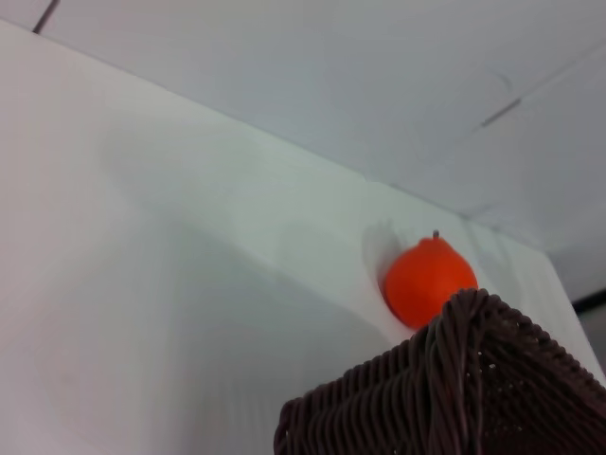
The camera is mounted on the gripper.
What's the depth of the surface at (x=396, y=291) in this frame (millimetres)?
approximately 461 mm
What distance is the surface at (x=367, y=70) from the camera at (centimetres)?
approximately 45.6 cm
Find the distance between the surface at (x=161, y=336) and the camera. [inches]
approximately 12.7 in
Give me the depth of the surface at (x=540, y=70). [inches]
approximately 18.9 in
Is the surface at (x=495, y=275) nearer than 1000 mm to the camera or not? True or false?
true
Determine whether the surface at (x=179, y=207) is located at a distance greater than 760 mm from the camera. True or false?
false
